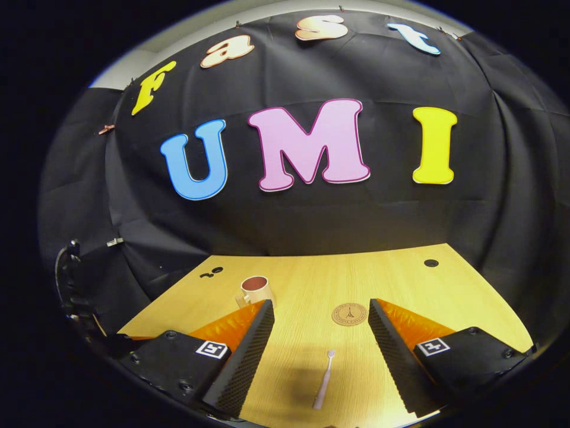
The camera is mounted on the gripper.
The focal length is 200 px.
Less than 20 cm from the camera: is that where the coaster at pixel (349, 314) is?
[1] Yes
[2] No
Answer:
[2] No
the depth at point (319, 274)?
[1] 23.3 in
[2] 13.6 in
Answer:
[1] 23.3 in
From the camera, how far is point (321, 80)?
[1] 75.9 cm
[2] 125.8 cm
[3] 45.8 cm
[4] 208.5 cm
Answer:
[3] 45.8 cm
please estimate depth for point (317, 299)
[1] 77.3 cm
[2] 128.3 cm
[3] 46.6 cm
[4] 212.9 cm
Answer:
[3] 46.6 cm
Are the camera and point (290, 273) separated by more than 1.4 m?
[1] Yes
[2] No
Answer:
[2] No
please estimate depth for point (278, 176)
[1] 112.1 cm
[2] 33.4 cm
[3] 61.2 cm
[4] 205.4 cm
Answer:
[3] 61.2 cm
